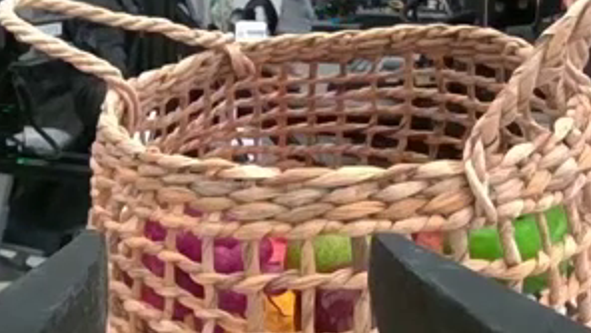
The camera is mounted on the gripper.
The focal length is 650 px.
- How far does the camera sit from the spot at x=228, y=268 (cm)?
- 27.5 cm
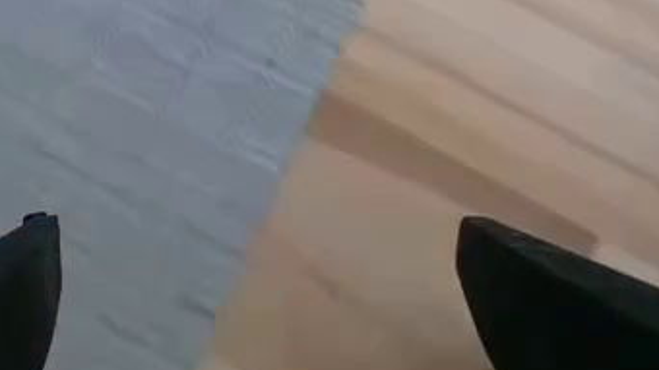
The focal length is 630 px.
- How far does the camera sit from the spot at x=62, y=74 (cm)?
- 19.9 cm
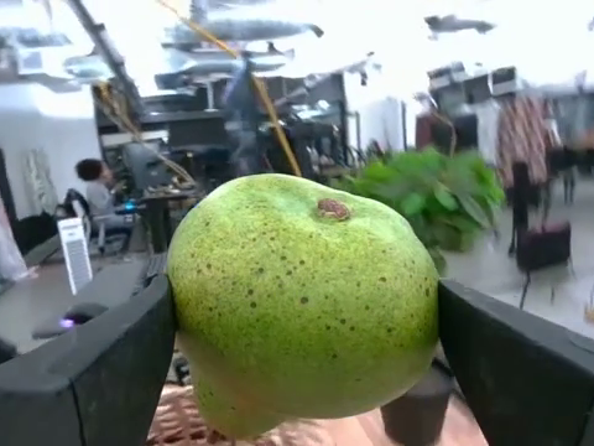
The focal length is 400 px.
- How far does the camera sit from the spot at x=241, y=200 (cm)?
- 10.2 cm
